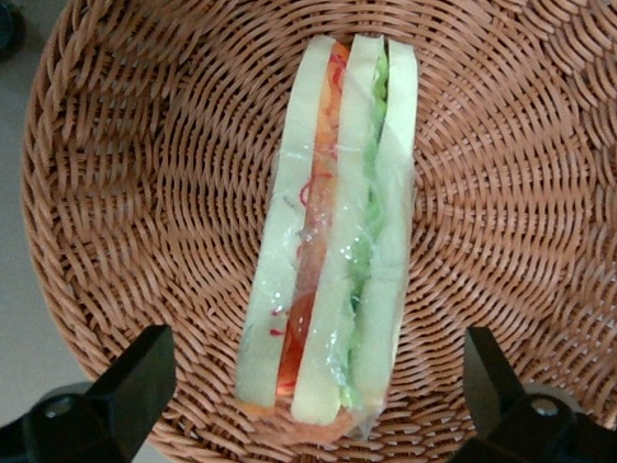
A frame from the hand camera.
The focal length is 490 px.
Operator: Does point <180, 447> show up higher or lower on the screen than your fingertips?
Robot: lower
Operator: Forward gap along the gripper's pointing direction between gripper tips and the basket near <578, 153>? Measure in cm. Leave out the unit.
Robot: 7.5
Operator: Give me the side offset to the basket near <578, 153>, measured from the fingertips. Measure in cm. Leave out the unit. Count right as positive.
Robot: +11.5
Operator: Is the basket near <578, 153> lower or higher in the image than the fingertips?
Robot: higher
